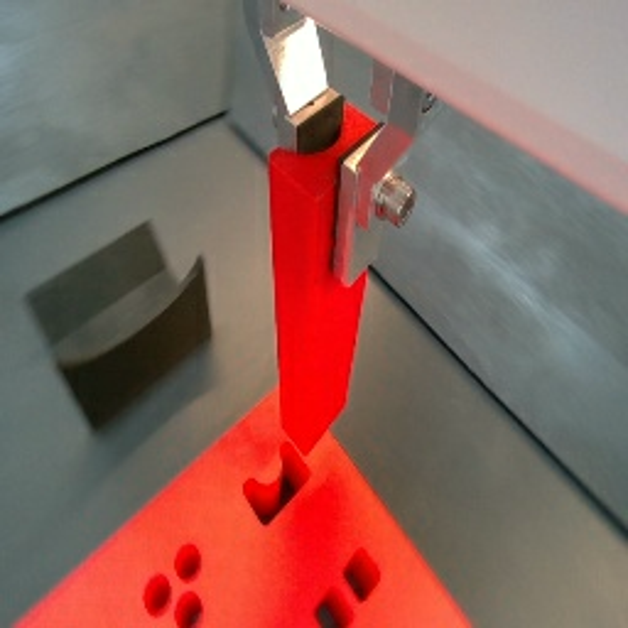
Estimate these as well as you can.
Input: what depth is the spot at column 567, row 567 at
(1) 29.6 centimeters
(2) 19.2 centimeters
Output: (1) 29.6 centimeters
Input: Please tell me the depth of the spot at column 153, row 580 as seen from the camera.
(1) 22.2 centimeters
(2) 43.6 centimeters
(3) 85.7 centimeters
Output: (1) 22.2 centimeters
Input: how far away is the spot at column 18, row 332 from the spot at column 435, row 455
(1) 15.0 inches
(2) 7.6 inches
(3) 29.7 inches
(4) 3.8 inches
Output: (1) 15.0 inches
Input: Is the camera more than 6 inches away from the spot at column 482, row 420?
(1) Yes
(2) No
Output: (1) Yes
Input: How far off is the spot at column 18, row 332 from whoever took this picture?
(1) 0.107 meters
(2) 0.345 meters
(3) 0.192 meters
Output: (2) 0.345 meters
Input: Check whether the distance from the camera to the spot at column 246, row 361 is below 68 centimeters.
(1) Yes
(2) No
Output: (1) Yes
